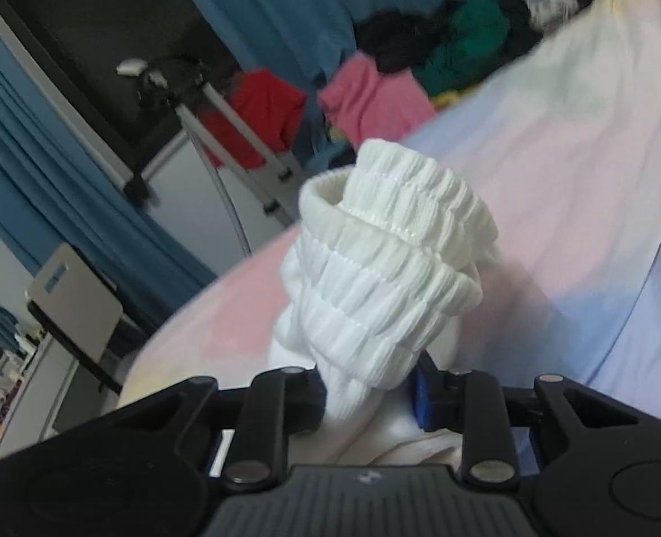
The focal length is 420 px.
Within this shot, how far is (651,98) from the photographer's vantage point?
304mm

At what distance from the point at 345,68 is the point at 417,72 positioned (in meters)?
0.30

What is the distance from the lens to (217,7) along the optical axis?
1221 millimetres

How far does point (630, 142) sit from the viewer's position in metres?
0.29

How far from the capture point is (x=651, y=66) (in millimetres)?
323

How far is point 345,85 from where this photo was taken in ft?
4.04

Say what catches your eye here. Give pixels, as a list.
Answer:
- ribbed cuff [393,263]

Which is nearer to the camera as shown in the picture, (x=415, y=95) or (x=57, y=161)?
(x=415, y=95)

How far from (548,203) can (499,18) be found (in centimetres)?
81.1

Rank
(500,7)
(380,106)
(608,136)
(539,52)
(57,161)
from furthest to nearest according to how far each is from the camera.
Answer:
(57,161)
(380,106)
(500,7)
(539,52)
(608,136)

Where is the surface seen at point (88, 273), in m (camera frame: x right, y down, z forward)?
(-0.916, 0.023, 1.389)

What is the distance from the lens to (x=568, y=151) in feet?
1.11

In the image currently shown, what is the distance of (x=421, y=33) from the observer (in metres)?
1.05

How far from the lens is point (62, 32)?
1398 millimetres

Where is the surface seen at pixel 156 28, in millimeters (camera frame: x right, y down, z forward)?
(-756, -985, 1435)

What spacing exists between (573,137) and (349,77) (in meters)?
1.02

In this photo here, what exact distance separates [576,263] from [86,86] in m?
2.02

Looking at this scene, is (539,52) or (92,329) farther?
(92,329)
